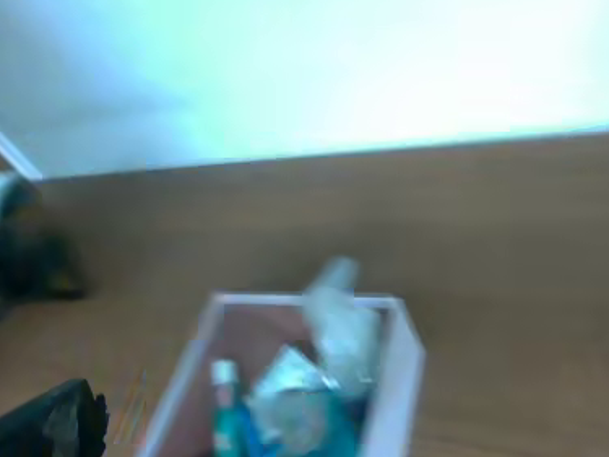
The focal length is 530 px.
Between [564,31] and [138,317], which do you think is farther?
[138,317]

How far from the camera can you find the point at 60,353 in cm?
72.0

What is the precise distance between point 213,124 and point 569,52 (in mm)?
514

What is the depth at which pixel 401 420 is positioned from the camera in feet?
1.460

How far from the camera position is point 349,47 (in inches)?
25.13

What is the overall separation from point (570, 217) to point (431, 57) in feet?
0.798

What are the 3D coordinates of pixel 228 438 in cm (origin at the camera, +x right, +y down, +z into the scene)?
(-6.8, 18.9, 48.7)

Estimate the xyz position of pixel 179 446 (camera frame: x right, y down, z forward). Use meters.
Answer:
(-0.108, 0.190, 0.475)

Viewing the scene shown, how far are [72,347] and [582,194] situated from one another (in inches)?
26.00

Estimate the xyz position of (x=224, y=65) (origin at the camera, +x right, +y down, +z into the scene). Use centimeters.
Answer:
(-10.8, -22.3, 73.0)

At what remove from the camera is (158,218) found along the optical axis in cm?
85.3

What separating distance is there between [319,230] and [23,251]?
13.60 inches

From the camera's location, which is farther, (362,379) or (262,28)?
(262,28)

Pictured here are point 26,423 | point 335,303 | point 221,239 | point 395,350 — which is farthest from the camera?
point 221,239

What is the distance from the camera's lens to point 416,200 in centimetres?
65.5

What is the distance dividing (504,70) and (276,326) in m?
0.386

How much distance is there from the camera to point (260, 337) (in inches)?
22.54

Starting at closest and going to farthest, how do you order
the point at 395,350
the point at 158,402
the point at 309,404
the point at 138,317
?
the point at 309,404, the point at 395,350, the point at 158,402, the point at 138,317

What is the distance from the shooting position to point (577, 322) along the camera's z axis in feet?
1.524

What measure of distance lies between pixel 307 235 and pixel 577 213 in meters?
0.325

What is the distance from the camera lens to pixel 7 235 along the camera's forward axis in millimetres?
445

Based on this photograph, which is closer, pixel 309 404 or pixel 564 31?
pixel 309 404

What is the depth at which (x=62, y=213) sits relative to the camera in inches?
38.87
